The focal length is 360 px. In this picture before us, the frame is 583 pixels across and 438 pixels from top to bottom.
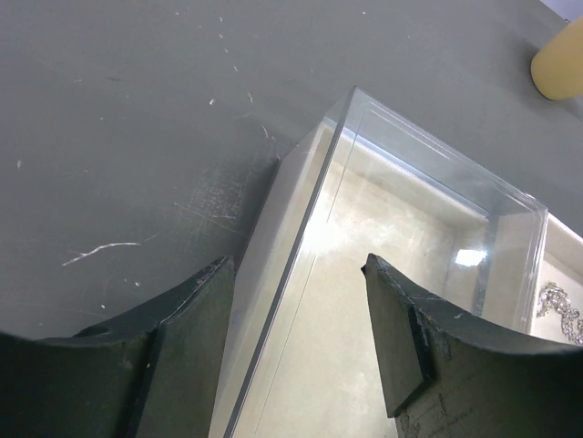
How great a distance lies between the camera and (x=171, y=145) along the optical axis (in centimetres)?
23.3

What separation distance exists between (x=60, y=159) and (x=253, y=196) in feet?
0.387

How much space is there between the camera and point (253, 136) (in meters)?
0.256

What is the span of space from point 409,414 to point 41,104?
244 millimetres

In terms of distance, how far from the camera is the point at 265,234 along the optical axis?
8.18 inches

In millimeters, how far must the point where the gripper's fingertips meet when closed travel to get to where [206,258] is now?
99

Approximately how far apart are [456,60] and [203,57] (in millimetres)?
253

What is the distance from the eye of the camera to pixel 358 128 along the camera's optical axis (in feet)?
0.589

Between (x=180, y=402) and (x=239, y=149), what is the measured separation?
0.190m

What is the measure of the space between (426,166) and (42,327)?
0.738 ft

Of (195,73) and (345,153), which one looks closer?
(345,153)

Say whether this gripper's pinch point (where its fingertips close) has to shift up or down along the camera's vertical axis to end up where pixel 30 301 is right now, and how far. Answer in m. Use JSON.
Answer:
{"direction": "down", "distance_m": 0.025}

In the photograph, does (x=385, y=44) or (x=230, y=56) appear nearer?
(x=230, y=56)

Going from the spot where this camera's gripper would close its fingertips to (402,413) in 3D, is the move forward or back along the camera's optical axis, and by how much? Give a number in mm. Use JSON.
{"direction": "back", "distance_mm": 53}

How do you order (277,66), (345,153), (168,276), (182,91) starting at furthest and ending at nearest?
(277,66) → (182,91) → (168,276) → (345,153)

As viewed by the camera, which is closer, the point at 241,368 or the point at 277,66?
the point at 241,368

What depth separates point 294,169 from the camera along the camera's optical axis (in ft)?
0.673

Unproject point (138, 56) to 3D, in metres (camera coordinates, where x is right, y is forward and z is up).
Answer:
(-0.105, 0.234, 0.108)

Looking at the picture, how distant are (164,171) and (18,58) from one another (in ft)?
0.337

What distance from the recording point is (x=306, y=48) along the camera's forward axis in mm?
287

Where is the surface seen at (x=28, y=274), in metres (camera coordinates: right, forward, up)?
(-0.145, 0.191, -0.030)

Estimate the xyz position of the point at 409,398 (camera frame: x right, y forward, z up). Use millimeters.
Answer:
(29, 90, -45)

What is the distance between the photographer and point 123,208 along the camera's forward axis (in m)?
0.215

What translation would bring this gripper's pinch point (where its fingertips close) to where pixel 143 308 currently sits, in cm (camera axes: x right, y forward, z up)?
(-4.0, -5.8, -0.4)

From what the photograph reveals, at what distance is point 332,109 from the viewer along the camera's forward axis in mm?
271

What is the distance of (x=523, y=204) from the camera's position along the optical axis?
8.33 inches

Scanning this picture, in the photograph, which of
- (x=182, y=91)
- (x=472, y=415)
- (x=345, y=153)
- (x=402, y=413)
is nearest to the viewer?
(x=472, y=415)
